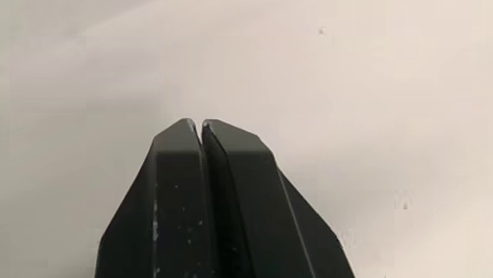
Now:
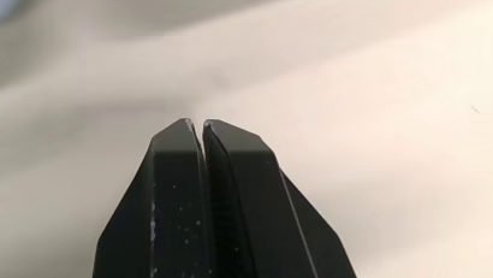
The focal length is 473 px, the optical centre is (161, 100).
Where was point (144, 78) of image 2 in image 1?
[11, 20]
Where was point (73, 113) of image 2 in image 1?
out of view
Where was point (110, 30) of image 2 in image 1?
out of view
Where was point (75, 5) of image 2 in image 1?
out of view
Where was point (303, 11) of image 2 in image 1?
out of view
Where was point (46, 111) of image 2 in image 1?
out of view
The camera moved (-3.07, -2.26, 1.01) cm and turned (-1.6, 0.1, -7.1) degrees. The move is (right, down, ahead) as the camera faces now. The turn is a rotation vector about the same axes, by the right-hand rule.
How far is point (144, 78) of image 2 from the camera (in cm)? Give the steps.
Same point in image 1: (11, 20)
Lens distortion: small
Without the rotation = (11, 20) rotated by (1.6, -0.1, 7.1) degrees = (21, -12)
Parallax in x = 21 − 144 = -123 px
Pixels from centre = 21 − 161 = -140 px
Depth = (focal length × move right − pixels from centre × move ahead) ÷ parallax = (473 × (-3.07) − (-140) × 1.01) ÷ (-123) = (-1452.11 − (-141.4)) ÷ (-123) = -1310.71 ÷ (-123) = 10.7 cm
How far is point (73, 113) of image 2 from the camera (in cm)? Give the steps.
Same point in image 1: out of view, so can't triangulate
Depth ≈ 10.4 cm
